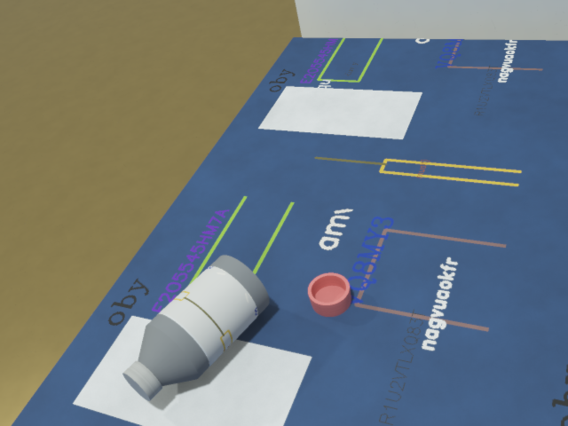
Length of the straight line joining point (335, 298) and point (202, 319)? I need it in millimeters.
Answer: 121 mm.
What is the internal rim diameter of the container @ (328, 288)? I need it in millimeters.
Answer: 30 mm.
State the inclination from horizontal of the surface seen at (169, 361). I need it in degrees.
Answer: 57°.
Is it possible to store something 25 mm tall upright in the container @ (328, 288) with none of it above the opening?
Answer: No.
